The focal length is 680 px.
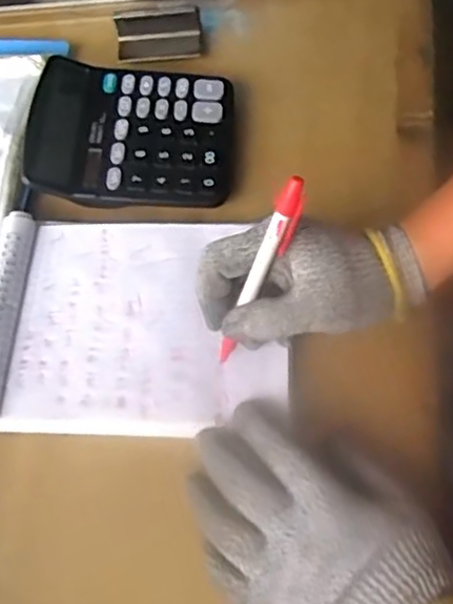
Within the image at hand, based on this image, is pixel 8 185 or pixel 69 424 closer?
pixel 69 424

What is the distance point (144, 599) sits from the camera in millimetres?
417

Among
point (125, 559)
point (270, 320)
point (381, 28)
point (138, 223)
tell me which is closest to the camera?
point (270, 320)

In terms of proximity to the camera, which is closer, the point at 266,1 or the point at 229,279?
the point at 229,279

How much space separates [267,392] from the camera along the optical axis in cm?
43.5

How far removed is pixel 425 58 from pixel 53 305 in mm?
351

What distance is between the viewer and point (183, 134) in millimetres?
503

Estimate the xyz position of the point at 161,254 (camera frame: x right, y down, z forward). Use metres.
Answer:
(-0.045, -0.034, 0.475)

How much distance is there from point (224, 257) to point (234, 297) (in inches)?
0.96

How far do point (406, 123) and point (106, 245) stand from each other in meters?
0.247

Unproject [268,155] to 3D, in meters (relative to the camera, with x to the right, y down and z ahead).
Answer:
(0.032, -0.110, 0.505)

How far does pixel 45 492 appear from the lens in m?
0.445

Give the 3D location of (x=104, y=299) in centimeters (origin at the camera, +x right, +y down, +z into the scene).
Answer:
(-8.1, -0.3, 46.9)

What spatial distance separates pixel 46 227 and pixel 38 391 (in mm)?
117

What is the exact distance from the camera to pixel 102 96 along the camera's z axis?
0.515m

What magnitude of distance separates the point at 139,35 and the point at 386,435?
14.82 inches

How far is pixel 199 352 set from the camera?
44.8 centimetres

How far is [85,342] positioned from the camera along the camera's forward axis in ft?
1.512

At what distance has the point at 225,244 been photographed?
1.322ft

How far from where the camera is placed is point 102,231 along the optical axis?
486 mm

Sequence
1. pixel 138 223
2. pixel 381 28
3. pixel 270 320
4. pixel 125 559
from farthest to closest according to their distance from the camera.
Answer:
pixel 381 28, pixel 138 223, pixel 125 559, pixel 270 320

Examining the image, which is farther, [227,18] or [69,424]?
[227,18]

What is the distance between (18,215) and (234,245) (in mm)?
176
